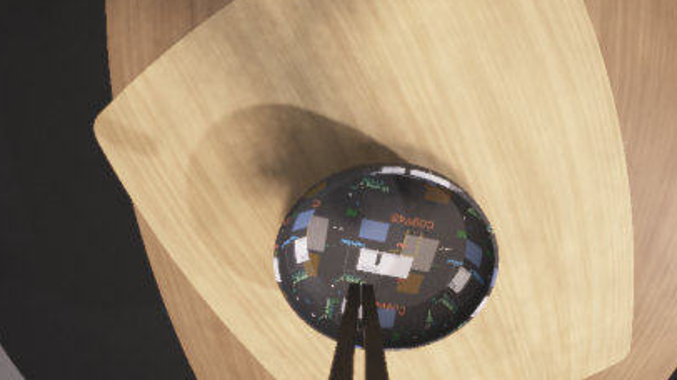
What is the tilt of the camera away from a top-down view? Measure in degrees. 24 degrees.
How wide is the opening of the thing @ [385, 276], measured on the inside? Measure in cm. 12.9 cm.
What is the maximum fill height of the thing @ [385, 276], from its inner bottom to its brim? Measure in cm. 3.0 cm.
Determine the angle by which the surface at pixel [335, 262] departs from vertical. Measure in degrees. 90 degrees.
